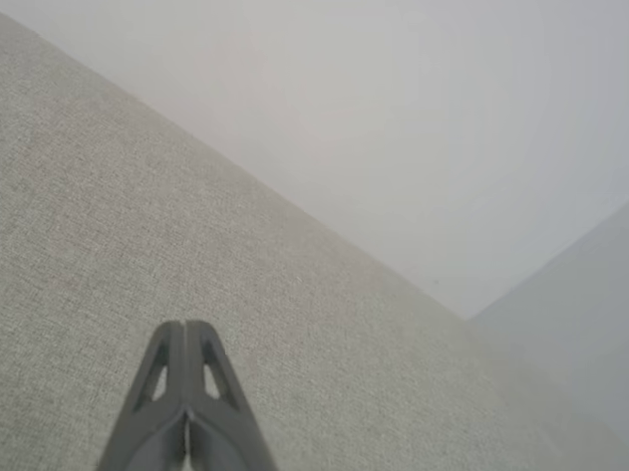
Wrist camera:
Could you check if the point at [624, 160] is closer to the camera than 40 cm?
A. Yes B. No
B. No
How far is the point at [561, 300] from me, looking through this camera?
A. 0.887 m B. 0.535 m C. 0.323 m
A. 0.887 m
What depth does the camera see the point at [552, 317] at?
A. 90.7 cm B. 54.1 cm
A. 90.7 cm
